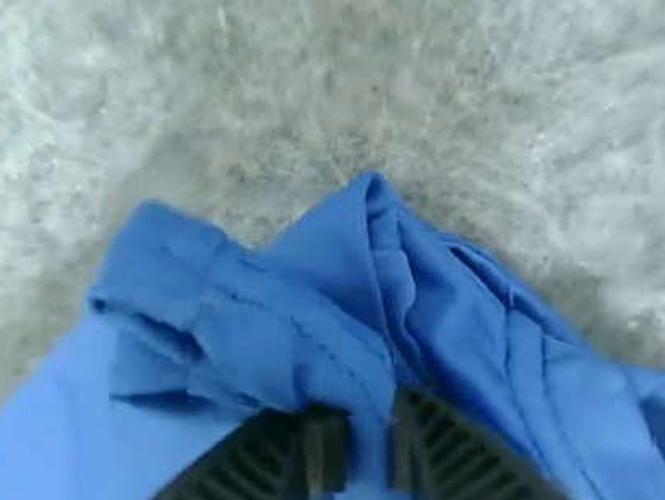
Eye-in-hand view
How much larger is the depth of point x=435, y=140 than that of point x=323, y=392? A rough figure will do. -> 35 millimetres.
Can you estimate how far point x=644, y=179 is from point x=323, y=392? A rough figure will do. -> 88 millimetres.
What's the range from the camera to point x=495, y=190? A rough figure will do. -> 166 millimetres.
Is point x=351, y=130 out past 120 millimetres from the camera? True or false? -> True.
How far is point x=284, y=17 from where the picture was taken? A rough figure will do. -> 165 millimetres.
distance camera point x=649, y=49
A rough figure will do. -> 155 millimetres.
